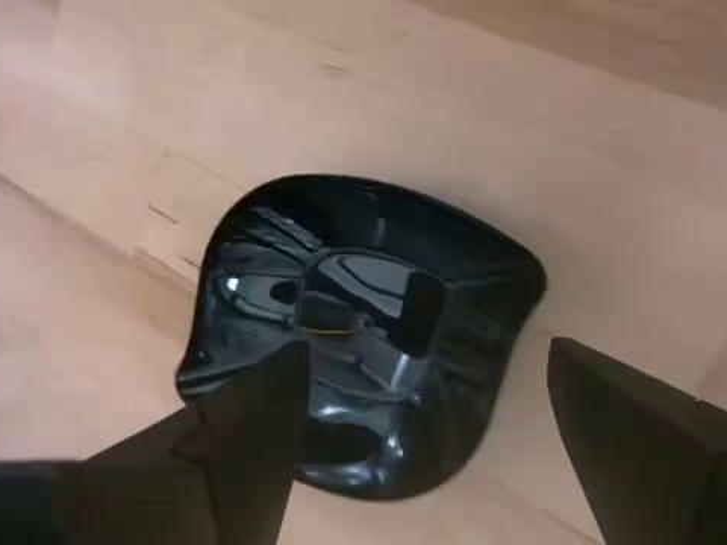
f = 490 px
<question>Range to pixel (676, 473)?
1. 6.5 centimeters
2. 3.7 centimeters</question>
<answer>1</answer>
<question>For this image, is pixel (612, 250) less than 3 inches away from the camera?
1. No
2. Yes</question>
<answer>1</answer>
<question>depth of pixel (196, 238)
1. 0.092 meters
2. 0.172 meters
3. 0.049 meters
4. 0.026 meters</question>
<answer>2</answer>
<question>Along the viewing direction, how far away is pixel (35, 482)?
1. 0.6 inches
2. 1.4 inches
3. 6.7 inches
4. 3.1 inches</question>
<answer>2</answer>
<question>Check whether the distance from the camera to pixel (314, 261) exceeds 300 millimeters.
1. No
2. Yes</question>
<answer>1</answer>
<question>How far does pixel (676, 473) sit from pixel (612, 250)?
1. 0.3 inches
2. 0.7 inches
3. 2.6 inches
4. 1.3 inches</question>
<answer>3</answer>
